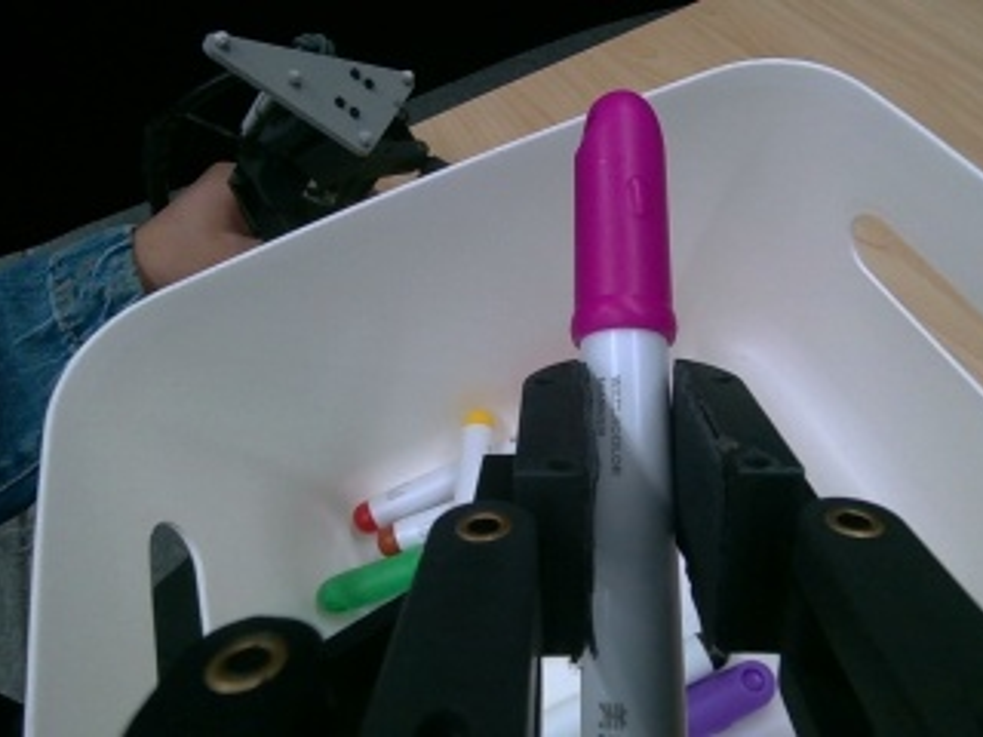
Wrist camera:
Question: After mirroring the image horizontally, which of the two has the larger x coordinate, the green marker at (373, 581) or the magenta-capped marker at (622, 222)?
Answer: the green marker

Question: If I drag the magenta-capped marker at (622, 222) straight toward the green marker at (373, 581), which way does it move in the image, right or left?
Answer: left

Question: A robot must accept the correct claim about distance to the camera. Which does it accept: the magenta-capped marker at (622, 222) is nearer or the green marker at (373, 581) is nearer?
Answer: the magenta-capped marker is nearer

